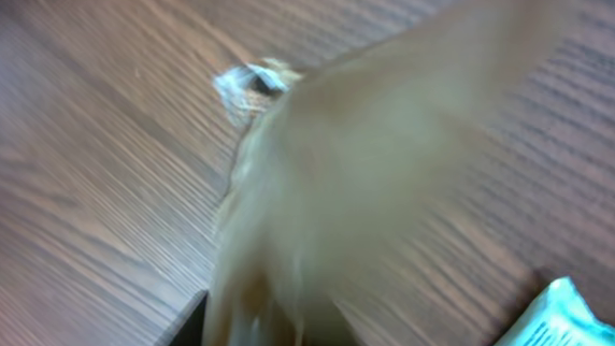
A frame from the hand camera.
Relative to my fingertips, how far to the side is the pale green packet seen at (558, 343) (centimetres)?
13.5 right
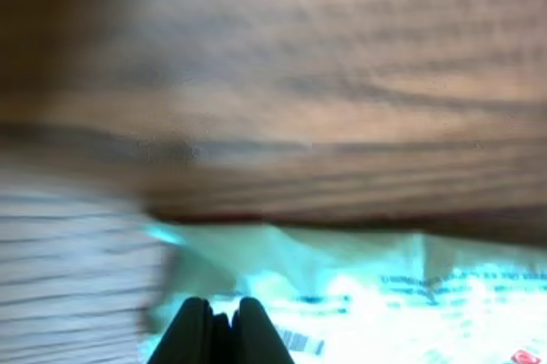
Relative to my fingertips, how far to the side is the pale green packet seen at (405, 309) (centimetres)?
4.1 right
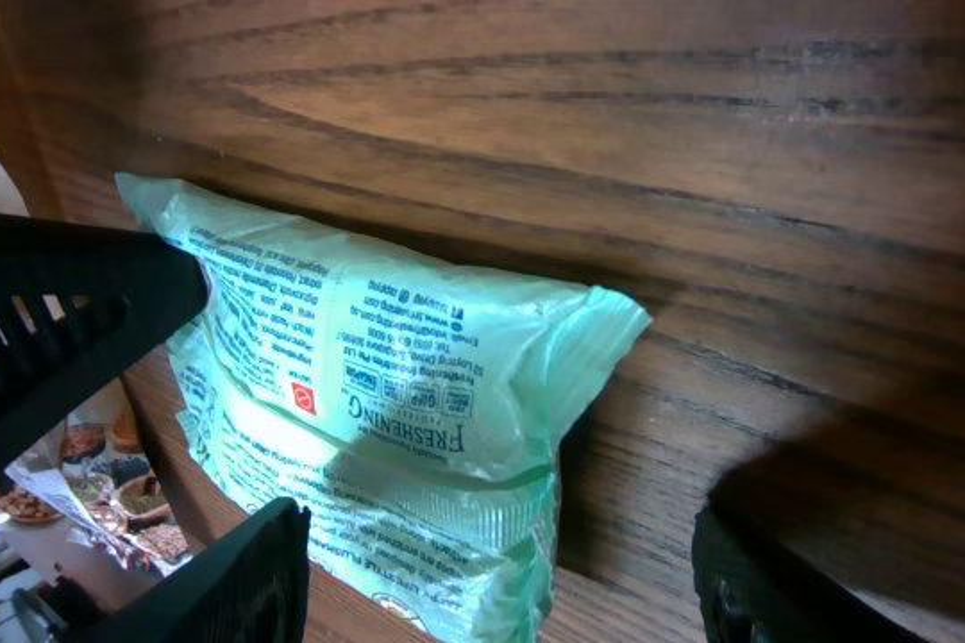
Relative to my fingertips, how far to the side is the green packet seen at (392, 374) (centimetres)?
2.0 left
